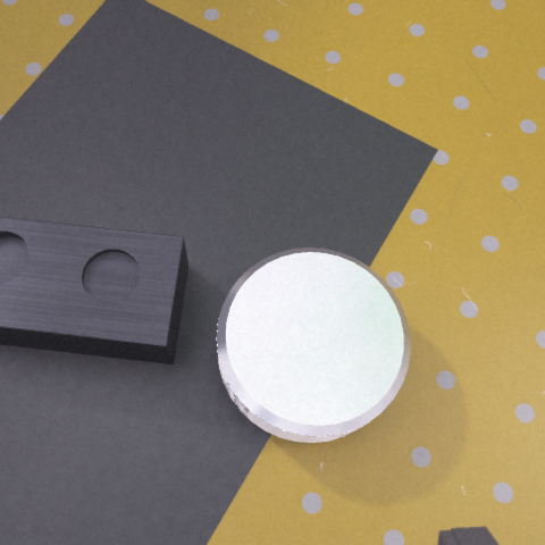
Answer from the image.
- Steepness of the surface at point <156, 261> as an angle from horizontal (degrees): 0
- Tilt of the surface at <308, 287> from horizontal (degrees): 0
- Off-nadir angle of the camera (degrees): 21
